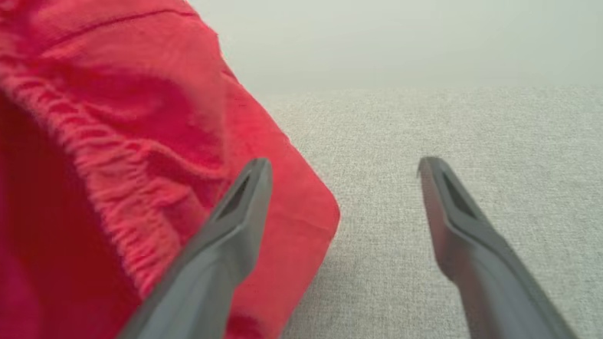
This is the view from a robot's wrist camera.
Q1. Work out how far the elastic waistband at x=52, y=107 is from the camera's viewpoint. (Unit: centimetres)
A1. 9.5 cm.

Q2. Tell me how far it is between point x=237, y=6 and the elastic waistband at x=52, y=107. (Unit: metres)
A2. 0.709 m.

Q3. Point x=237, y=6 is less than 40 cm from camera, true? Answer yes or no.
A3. No.

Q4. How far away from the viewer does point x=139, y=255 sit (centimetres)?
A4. 10.2 cm.

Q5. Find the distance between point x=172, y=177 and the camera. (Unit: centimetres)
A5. 11.4 cm.

